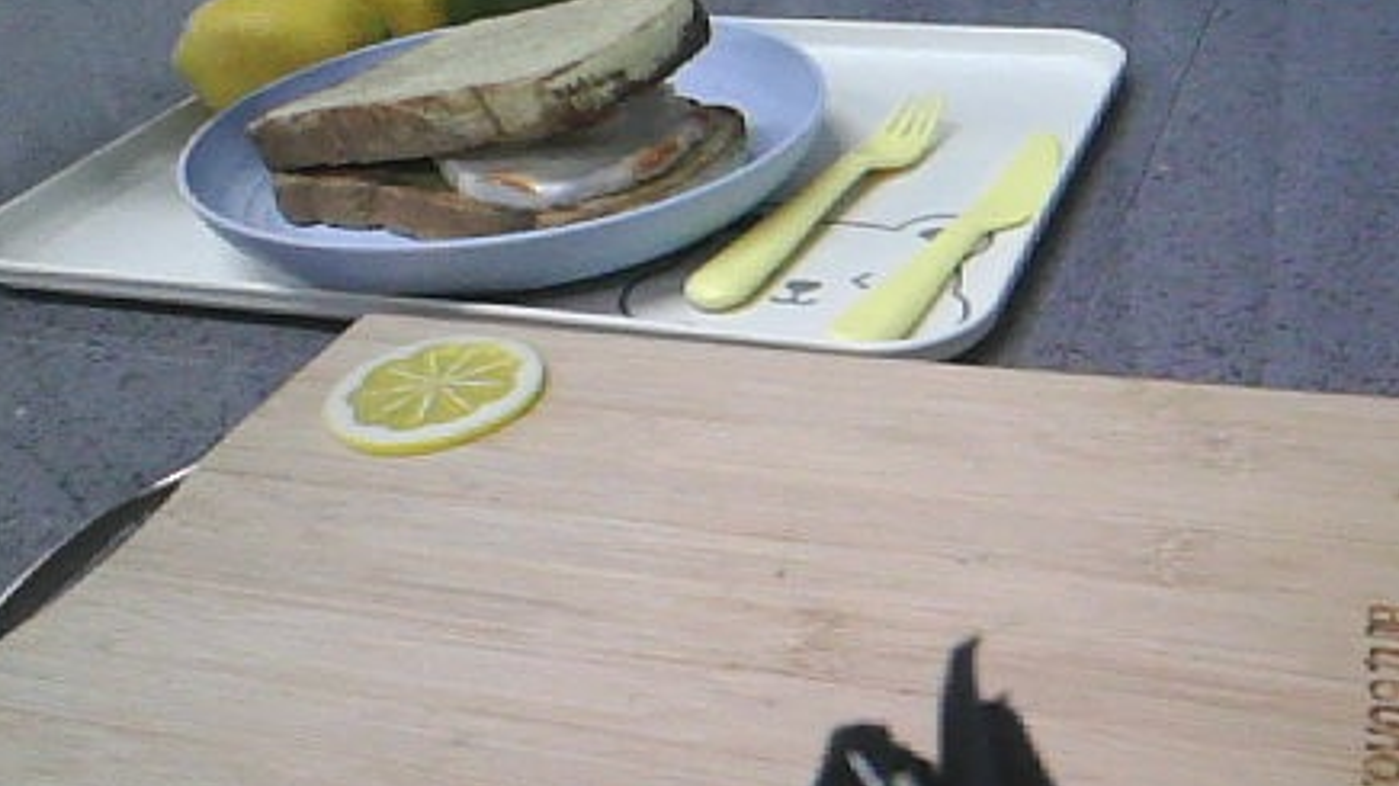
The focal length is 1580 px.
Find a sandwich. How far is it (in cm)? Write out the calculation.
Position in the image: (537, 120)
Endpoints: (274, 185), (670, 86)
Size in pixels = sqrt((670 - 274)^2 + (185 - 86)^2) = 408 px
Actual size: about 13.7 cm
Distance = focal length * actual size / size in pixels = 1580 * 13.7 / 408 = 53.1 cm
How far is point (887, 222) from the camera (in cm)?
54.3
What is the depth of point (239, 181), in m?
0.55
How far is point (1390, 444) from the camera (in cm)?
38.7
